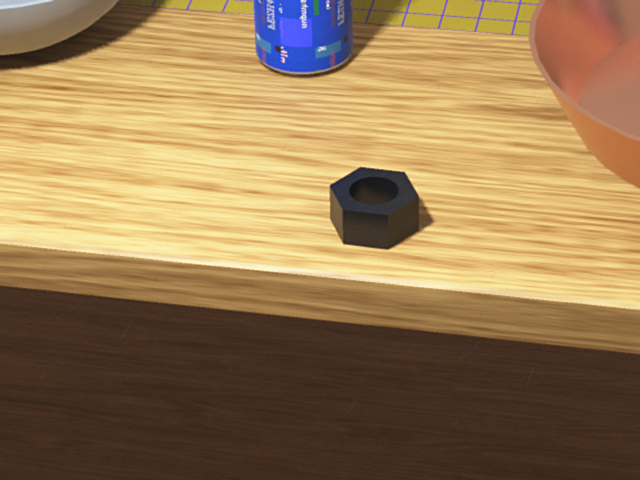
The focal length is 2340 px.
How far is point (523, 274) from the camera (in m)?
1.104
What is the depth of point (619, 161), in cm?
115.1
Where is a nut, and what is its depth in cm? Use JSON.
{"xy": [374, 208], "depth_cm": 111.6}
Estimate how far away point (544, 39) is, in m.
1.211
